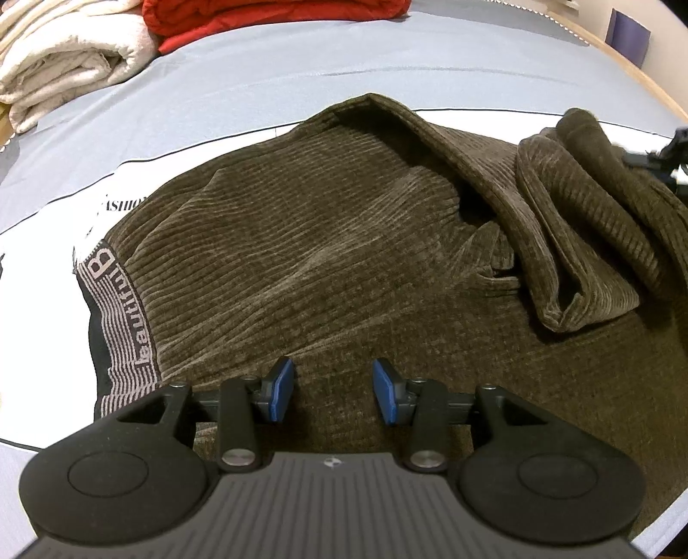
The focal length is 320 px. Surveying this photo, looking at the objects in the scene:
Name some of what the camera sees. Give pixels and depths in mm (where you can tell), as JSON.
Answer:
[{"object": "pants", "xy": [327, 258], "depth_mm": 207}, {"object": "bedsheet", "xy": [344, 65], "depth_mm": 401}, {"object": "bunched pant leg", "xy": [589, 224]}]

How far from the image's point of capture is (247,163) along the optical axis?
0.836ft

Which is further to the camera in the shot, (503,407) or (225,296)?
(225,296)

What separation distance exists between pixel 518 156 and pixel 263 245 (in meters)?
0.210

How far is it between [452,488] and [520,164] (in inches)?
9.36

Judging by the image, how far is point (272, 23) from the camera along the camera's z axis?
1.615ft

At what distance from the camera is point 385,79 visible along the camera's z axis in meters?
0.379

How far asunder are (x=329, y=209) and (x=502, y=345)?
15.6cm

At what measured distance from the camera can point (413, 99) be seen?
0.350 metres

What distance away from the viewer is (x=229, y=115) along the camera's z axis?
35.3 centimetres

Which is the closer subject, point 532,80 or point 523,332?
point 523,332

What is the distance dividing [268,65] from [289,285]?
426 mm

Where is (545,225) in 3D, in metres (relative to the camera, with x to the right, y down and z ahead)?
(0.147, -0.046, 0.189)

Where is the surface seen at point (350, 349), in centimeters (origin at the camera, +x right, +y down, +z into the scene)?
(0.7, 3.4, 18.4)

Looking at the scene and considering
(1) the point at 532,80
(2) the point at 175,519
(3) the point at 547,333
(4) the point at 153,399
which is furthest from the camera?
(1) the point at 532,80

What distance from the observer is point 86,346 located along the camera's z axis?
223 millimetres

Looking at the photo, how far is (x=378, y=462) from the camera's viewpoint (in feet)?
0.202

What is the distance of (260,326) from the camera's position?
0.629ft
